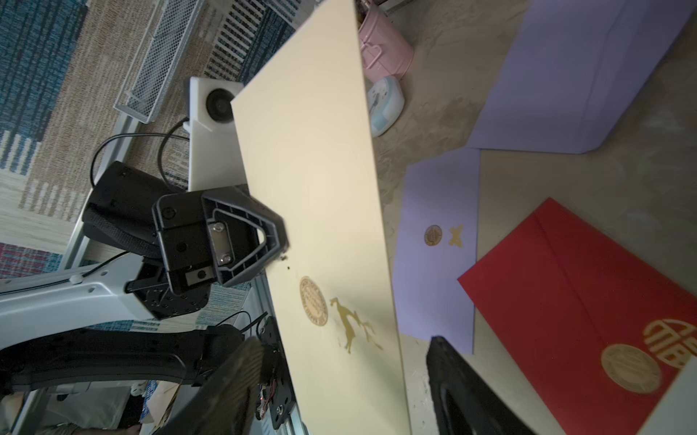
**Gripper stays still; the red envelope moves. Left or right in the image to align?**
left

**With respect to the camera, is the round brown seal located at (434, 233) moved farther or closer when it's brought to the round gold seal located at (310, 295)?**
closer

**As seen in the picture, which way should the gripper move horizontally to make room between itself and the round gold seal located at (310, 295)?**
right

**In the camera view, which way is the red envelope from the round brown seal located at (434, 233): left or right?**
right

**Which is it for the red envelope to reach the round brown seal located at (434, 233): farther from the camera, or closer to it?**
farther

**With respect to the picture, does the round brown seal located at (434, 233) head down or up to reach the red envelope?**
down

